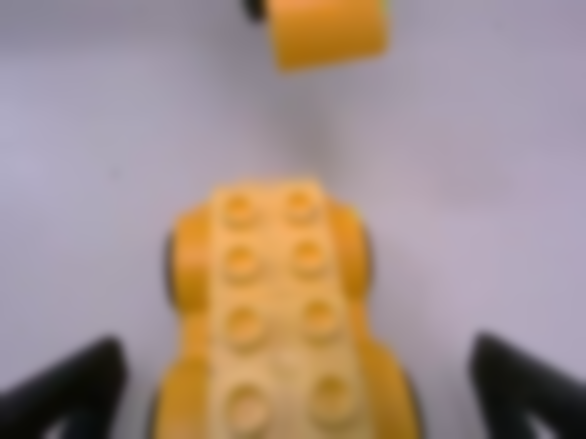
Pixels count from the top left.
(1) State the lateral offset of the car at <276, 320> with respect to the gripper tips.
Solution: Left 0.005 meters
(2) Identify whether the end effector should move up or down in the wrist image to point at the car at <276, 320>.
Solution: Up
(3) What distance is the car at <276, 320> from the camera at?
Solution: 0.080 meters
